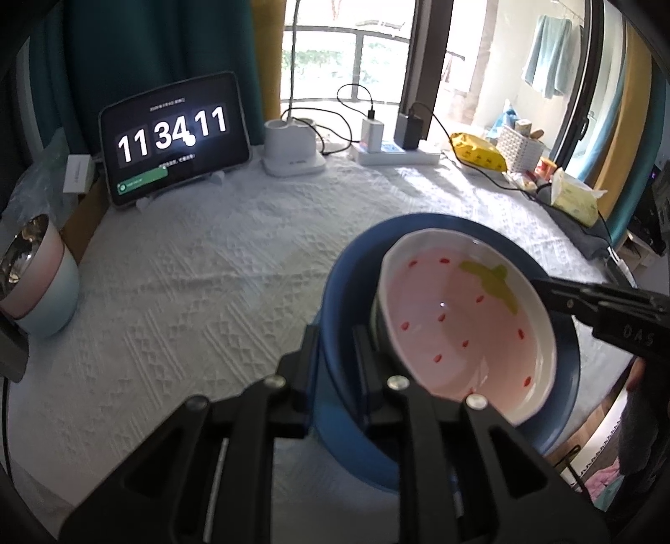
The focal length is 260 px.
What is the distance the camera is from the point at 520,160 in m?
0.447

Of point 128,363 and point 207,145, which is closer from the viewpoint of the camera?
point 128,363

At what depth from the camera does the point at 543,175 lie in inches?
19.75

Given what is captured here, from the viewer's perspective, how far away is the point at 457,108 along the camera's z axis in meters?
1.715

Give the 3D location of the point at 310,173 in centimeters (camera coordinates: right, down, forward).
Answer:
(-3.7, -15.6, 39.5)

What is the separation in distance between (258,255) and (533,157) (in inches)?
25.67

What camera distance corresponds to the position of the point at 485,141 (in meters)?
0.457

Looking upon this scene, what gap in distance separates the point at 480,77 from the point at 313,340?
2.540m

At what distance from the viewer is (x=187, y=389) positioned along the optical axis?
0.168 metres

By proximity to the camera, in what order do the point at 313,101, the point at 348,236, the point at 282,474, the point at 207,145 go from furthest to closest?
the point at 313,101 > the point at 207,145 > the point at 348,236 > the point at 282,474

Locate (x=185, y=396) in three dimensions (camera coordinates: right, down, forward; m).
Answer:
(-0.119, 0.102, 0.164)

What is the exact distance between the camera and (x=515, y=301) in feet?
0.463

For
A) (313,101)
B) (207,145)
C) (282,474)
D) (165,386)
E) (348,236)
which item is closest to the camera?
(282,474)

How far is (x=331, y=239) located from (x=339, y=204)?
75 mm

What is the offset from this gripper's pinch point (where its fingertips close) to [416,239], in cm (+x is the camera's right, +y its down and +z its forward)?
(4.9, -5.2, 1.3)

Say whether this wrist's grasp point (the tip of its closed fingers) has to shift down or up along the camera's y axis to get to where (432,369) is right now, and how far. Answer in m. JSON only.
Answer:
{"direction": "down", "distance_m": 0.029}

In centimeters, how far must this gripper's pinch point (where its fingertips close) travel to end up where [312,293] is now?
11.7

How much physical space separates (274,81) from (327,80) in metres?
1.646

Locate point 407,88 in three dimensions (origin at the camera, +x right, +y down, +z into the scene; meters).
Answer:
(0.187, -0.457, 0.509)

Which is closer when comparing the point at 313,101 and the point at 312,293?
the point at 312,293

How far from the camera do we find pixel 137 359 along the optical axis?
0.173 metres

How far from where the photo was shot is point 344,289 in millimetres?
127

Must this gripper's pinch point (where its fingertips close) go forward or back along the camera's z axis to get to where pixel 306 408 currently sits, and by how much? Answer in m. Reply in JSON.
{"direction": "back", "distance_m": 0.057}

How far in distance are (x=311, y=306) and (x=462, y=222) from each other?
149 mm

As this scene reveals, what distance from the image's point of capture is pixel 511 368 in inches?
4.82

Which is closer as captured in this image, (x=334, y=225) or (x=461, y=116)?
(x=334, y=225)

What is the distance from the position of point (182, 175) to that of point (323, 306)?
0.358 metres
